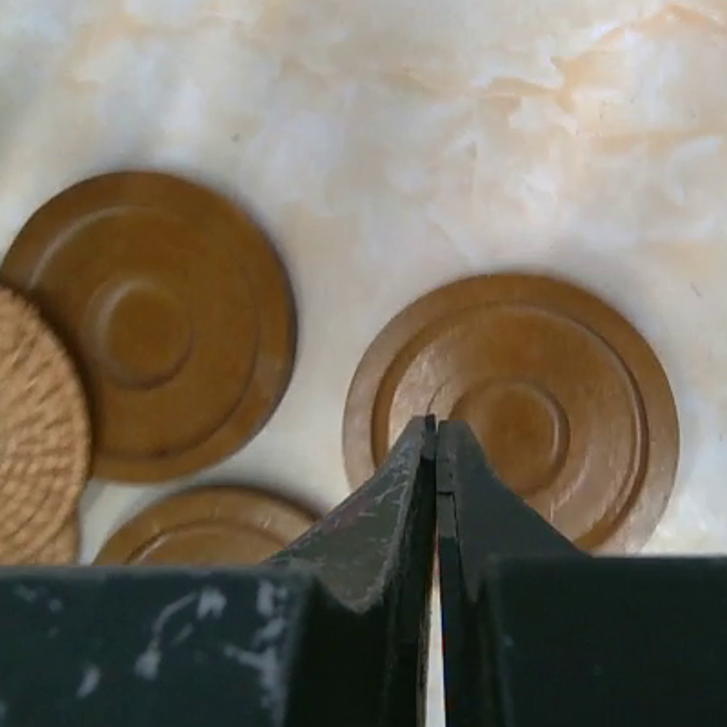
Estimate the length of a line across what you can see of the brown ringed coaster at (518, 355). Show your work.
Physical size ≈ 10.7 cm
Edge pixels: (364, 358), (678, 442)
Size in the image = √((678 − 364)² + (442 − 358)²) = 325 px
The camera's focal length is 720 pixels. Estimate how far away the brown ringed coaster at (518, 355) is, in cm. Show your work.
Depth = focal length × physical size ÷ size in the image = 720 × 10.7 ÷ 325 = 23.7 cm
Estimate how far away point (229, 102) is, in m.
0.251
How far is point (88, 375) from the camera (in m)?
0.249
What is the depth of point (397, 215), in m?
0.246
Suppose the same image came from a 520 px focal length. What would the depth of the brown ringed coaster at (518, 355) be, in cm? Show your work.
Depth = focal length × physical size ÷ size in the image = 520 × 10.7 ÷ 325 = 17.1 cm
